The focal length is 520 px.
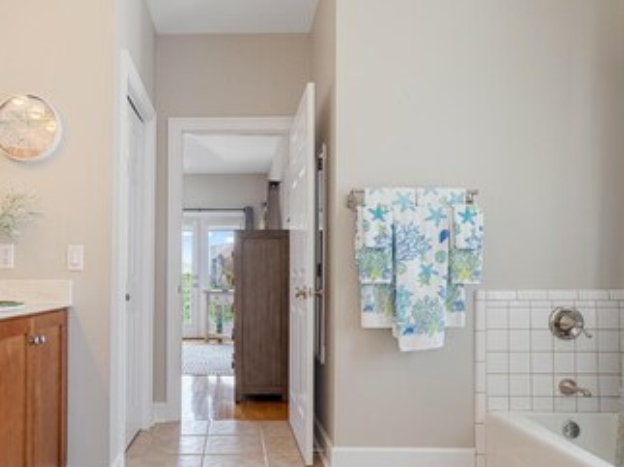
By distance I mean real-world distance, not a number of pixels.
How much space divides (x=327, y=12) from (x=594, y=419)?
2.46m

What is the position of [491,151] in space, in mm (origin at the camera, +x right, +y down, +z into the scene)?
(845, -387, 2724)

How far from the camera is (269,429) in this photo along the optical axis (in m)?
3.24

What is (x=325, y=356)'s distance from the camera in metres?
2.78

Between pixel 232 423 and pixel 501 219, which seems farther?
pixel 232 423

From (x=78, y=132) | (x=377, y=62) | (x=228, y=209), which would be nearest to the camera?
(x=78, y=132)

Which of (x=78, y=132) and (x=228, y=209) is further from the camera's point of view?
(x=228, y=209)

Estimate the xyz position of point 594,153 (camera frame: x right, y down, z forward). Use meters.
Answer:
(1.33, -0.37, 2.79)

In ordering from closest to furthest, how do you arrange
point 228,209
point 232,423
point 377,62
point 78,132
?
point 78,132 < point 377,62 < point 232,423 < point 228,209

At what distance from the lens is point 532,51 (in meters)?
2.80

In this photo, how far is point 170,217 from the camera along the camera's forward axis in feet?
11.2

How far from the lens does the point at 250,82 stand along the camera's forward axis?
3.59 metres

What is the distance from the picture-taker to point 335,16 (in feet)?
8.95

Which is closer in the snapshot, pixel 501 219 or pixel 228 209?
pixel 501 219

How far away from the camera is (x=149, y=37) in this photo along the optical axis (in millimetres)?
3264

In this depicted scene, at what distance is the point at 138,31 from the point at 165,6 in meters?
0.43

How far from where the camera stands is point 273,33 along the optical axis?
366 centimetres

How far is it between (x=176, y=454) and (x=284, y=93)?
7.87 feet

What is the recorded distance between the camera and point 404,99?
2686 millimetres

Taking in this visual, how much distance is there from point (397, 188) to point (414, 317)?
2.04 ft

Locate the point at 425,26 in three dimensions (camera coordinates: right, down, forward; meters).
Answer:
(0.53, -1.01, 2.74)

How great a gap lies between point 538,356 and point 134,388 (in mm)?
2168

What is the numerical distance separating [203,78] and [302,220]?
1.38 m
